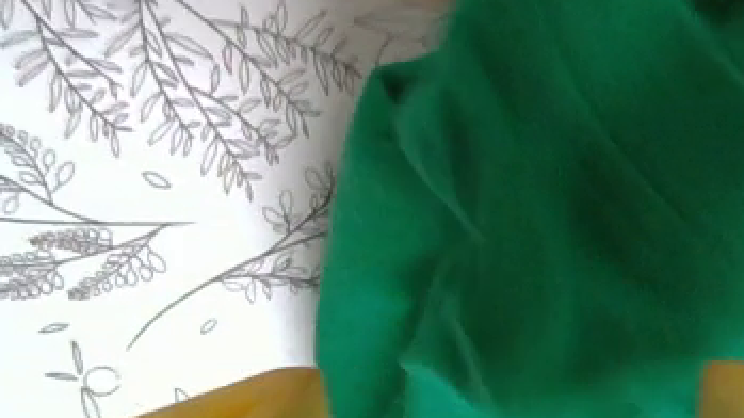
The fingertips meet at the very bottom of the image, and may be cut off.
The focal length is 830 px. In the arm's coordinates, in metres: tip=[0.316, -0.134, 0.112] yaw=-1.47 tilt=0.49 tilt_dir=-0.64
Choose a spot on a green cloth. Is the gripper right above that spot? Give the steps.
Green cloth: at (657, 37)
Where the gripper would land: (394, 254)
Error right in the image ≈ 0.043 m
Error up in the image ≈ 0.039 m
Image right, in the arm's axes = (cos(yaw), sin(yaw)) = (cos(-1.47), sin(-1.47)) = (0.101, -0.995)
Image up, in the arm's axes = (-sin(yaw), cos(yaw)) = (0.995, 0.101)
Move = error right · image right + error up · image up = 0.043 · (0.101, -0.995) + 0.039 · (0.995, 0.101) = (0.043, -0.039) m
Target = tip + move = (0.316, -0.134) + (0.043, -0.039) = (0.359, -0.173) m
Distance to move = √(0.043² + (-0.039)²) = 0.058 m
Lined up (within 0.02 m)? 0.058 ≥ 0.02, so no
